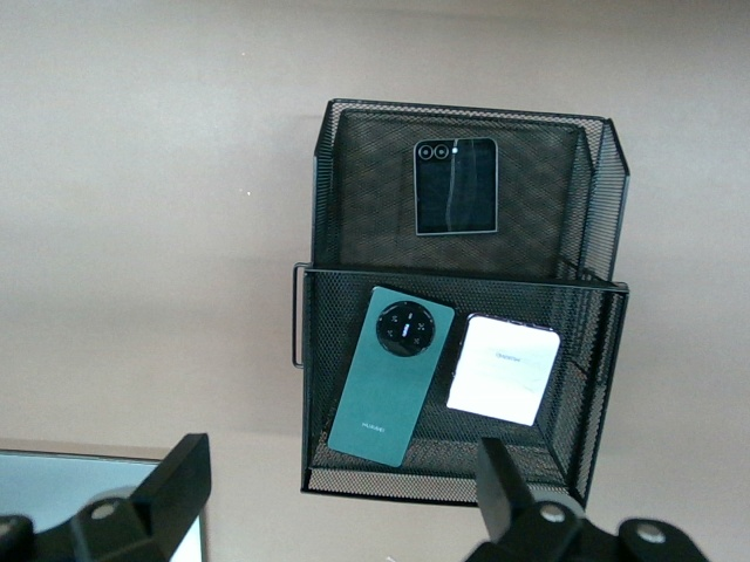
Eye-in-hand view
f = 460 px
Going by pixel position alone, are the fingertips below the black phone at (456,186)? yes
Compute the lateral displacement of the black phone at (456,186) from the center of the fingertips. right by 9.6 cm
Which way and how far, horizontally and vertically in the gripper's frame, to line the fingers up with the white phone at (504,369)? right by 11.5 cm / down by 3.4 cm
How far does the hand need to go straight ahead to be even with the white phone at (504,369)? 20.0 cm
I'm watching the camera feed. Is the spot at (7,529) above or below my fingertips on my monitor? below
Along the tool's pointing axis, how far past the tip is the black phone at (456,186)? 32.4 cm
